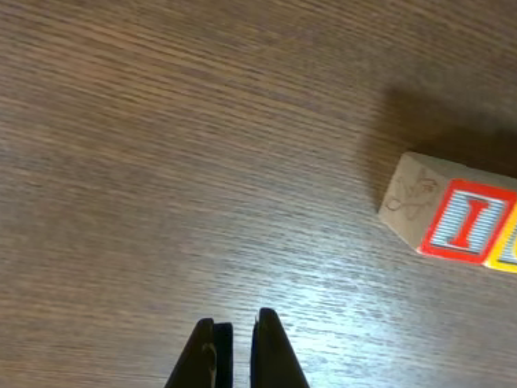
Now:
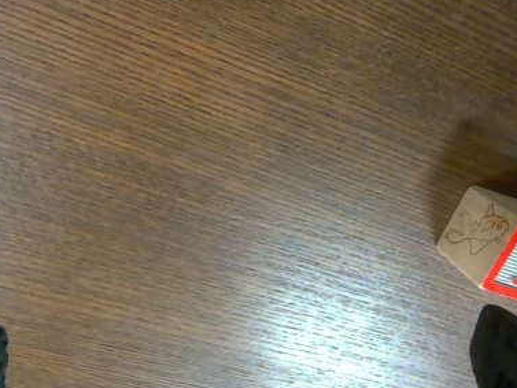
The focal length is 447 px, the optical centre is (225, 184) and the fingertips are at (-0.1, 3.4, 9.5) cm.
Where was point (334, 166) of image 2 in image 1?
[266, 143]
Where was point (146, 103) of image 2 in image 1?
[64, 95]
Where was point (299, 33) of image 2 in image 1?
[214, 11]
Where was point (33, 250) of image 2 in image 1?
out of view
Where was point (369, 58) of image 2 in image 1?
[289, 31]
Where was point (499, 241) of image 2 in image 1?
[432, 205]
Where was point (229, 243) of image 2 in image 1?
[169, 231]
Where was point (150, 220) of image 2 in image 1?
[84, 215]
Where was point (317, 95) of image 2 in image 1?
[240, 73]
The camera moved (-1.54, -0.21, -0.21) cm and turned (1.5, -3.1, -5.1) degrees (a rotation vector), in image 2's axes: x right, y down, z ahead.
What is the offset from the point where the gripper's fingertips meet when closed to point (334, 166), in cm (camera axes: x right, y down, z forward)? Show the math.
In image 1: (266, 143)
Lens distortion: small
With the camera's turn undone = (266, 143) rotated by (-1.5, 3.1, 5.1) degrees = (293, 159)
Parallax in x = 293 − 334 = -41 px
Pixels from centre = 293 − 225 = 68 px
Depth = (focal length × move right − pixels from centre × move ahead) ÷ parallax = (447 × (-1.54) − 68 × (-0.21)) ÷ (-41) = (-688.38 − (-14.28)) ÷ (-41) = -674.1 ÷ (-41) = 16.4 cm
Right of the camera = (x − centre x) × depth ÷ focal length = (334 − 225) × 16.4 ÷ 447 = 4.0 cm
Down from the camera = (y − centre y) × depth ÷ focal length = (166 − 184) × 16.4 ÷ 447 = -0.7 cm
From the fingertips = (right, down, depth) − fingertips = (4.0, -0.7, 16.4) − (-0.1, 3.4, 9.5) = (4.1, -4.1, 6.9) cm
Would the fingertips close on that exact spot? no
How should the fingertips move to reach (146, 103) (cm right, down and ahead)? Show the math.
In image 1: (64, 95)
Lens distortion: small
With the camera's turn undone = (64, 95) rotated by (-1.5, 3.1, 5.1) degrees = (99, 96)
Parallax in x = 99 − 146 = -47 px
Pixels from centre = 99 − 225 = -126 px
Depth = (focal length × move right − pixels from centre × move ahead) ÷ parallax = (447 × (-1.54) − (-126) × (-0.21)) ÷ (-47) = (-688.38 − 26.46) ÷ (-47) = -714.84 ÷ (-47) = 15.2 cm
Right of the camera = (x − centre x) × depth ÷ focal length = (146 − 225) × 15.2 ÷ 447 = -2.7 cm
Down from the camera = (y − centre y) × depth ÷ focal length = (103 − 184) × 15.2 ÷ 447 = -2.8 cm
From the fingertips = (right, down, depth) − fingertips = (-2.7, -2.8, 15.2) − (-0.1, 3.4, 9.5) = (-2.6, -6.2, 5.7) cm
Would the fingertips close on that exact spot? no
